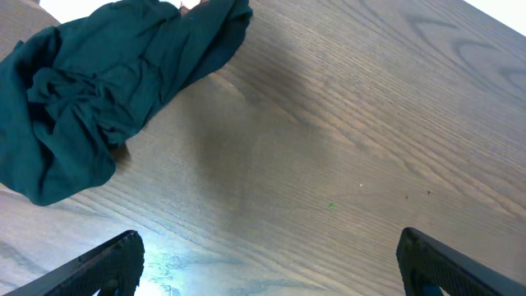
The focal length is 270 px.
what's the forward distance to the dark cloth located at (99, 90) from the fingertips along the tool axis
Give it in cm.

around 17.5 cm

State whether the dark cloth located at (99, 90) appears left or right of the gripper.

left

